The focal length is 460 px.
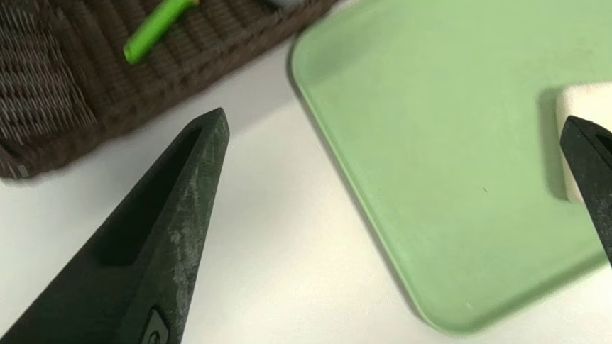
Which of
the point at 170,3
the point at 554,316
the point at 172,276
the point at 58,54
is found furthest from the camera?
the point at 58,54

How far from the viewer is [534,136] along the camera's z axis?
330mm

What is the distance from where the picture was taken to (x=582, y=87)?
300 millimetres

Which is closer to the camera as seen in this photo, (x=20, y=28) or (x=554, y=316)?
(x=554, y=316)

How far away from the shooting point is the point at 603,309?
314 millimetres

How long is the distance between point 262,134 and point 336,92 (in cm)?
7.0

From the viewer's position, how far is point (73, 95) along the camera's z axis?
407 mm

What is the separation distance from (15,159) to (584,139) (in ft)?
1.100

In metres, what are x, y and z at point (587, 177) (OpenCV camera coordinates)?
(0.067, 0.002, 0.103)

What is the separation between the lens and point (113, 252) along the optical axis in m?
0.083

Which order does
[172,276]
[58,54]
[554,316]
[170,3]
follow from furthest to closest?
[58,54]
[170,3]
[554,316]
[172,276]

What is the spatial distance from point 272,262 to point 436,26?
0.754 feet

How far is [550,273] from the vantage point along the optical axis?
32.3cm

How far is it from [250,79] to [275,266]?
0.507 ft

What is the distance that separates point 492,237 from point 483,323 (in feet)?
0.207

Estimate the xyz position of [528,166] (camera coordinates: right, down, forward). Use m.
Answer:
(0.169, -0.004, 0.330)

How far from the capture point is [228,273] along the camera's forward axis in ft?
1.257

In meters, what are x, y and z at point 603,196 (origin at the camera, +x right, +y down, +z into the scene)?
(0.066, 0.006, 0.095)

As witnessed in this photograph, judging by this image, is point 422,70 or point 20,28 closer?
point 422,70

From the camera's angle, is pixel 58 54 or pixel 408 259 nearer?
pixel 408 259

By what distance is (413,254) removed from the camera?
0.347 meters

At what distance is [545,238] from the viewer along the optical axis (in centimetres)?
32.5

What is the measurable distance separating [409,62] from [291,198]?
0.145 metres
